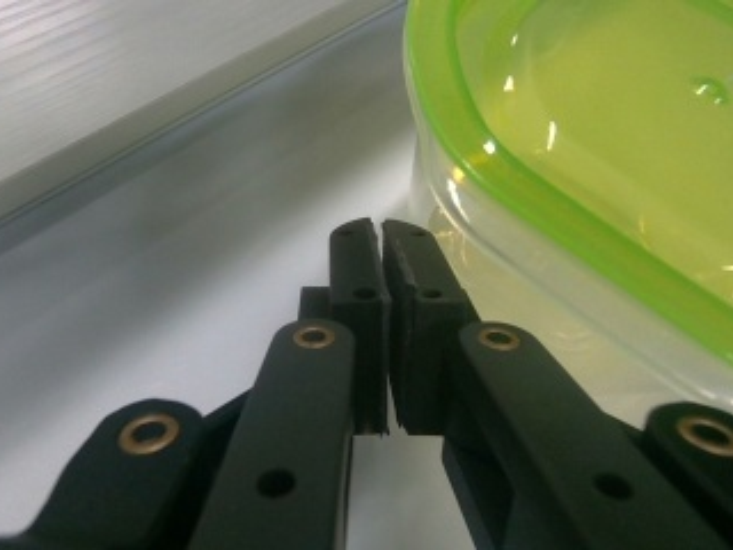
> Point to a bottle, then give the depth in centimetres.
not visible
> Could you estimate how far point (x=525, y=257) is from the camera?
12.9 cm
> Find a bowl. Give the pixel, then the depth in centimetres.
(x=635, y=147), 17.0 cm
